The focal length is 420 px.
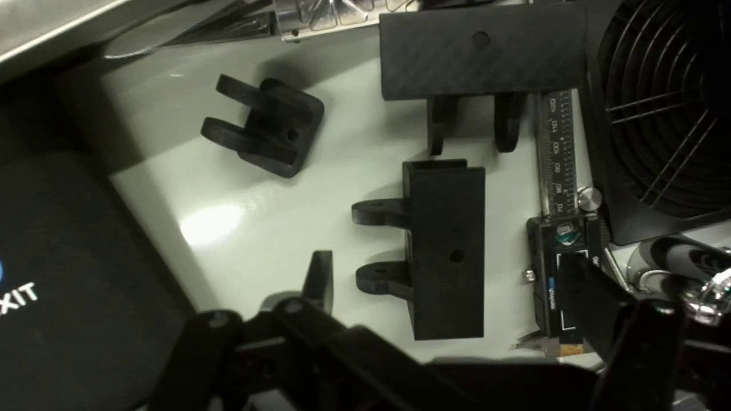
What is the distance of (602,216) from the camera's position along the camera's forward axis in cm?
20.6

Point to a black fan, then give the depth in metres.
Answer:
(674, 115), 0.193 metres

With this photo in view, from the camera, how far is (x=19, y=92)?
0.171 m

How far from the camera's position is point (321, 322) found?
0.107 metres

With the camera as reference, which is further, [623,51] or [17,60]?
[623,51]

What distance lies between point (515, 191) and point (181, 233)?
0.168 m

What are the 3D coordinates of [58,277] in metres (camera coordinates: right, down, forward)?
(-0.139, 0.031, 0.189)

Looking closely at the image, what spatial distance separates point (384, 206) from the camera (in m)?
0.192

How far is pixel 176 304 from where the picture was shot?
20.6 centimetres

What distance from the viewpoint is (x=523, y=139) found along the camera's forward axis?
20.2 centimetres

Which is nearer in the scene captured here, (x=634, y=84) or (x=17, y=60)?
(x=17, y=60)

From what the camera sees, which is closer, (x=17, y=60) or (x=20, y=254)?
(x=17, y=60)

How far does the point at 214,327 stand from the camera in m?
0.103

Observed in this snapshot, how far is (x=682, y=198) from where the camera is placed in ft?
0.665

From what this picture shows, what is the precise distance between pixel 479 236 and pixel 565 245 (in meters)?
0.058

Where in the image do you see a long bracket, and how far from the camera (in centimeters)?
[448, 252], 17.6 centimeters

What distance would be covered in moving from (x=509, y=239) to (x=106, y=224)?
19.1 cm

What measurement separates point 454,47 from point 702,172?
0.458 ft

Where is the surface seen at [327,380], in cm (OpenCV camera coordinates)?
(-0.9, 3.9, 9.5)
